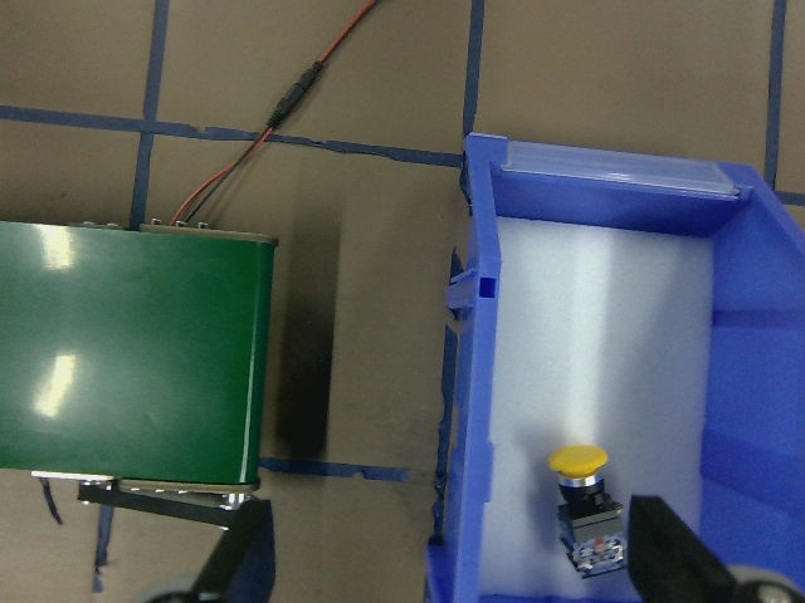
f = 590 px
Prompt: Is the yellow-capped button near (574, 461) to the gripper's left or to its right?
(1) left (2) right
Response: (2) right

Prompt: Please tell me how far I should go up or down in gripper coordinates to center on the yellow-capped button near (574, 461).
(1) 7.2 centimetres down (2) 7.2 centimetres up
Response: (1) 7.2 centimetres down

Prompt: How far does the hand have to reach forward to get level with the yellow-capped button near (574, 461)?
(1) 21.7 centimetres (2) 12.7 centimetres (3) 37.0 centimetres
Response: (1) 21.7 centimetres

